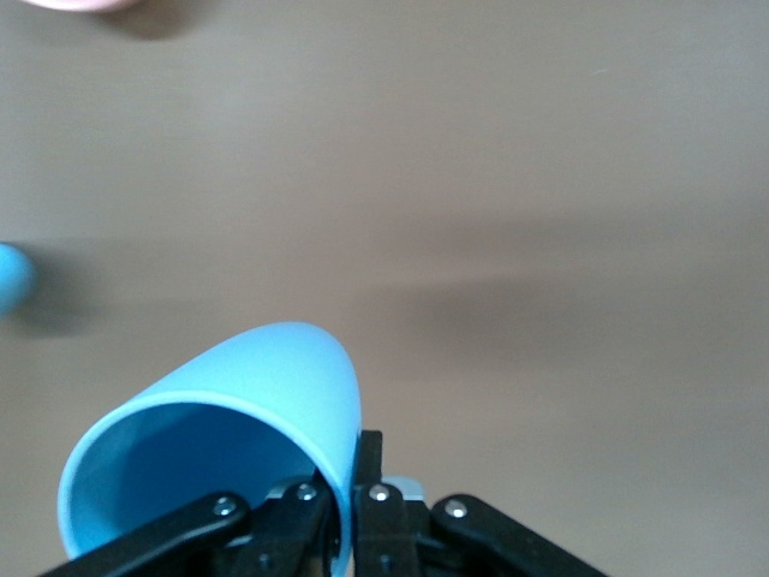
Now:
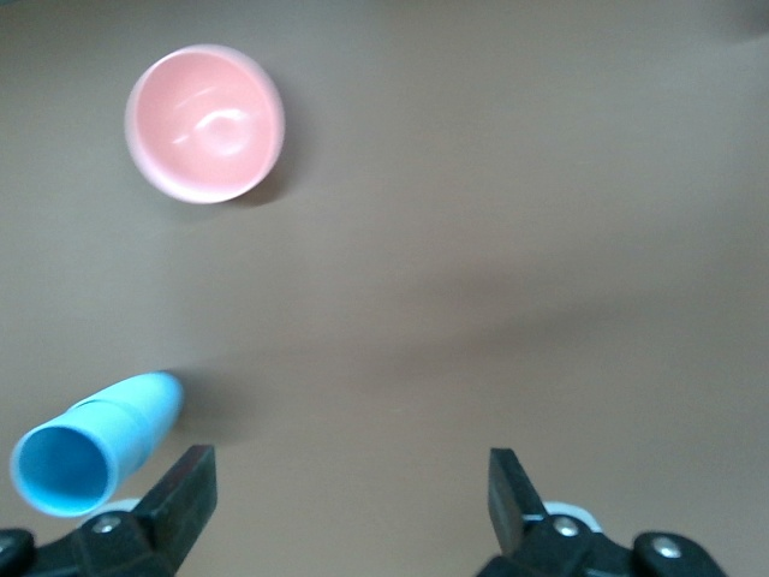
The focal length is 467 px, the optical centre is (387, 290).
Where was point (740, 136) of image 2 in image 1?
out of view
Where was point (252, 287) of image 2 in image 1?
[130, 155]
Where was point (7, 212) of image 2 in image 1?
out of view
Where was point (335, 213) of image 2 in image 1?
[250, 74]
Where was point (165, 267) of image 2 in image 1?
[12, 104]
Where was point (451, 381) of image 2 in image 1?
[368, 321]
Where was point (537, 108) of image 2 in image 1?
out of view
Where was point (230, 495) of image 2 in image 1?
[87, 404]
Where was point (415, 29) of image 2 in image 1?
out of view
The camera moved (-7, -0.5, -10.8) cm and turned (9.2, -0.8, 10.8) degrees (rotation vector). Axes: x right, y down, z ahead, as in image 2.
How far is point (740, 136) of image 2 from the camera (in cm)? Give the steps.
Match in image 1: out of view, so can't triangulate
Depth by eye ≈ 48.4 cm
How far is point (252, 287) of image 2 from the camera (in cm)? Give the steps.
Match in image 1: (130, 155)
Lens distortion: small
With the camera's turn undone = (130, 155) rotated by (-9.2, 0.8, -10.8) degrees = (131, 281)
Shift in x = 131 − 252 = -121 px
Pixels from centre = 131 − 387 = -256 px
Depth = (focal length × move right − pixels from centre × move ahead) / shift = (467 × (-7) − (-256) × (-10.8)) / (-121) = (-3269 − 2764.8) / (-121) = -6033.8 / (-121) = 49.9 cm
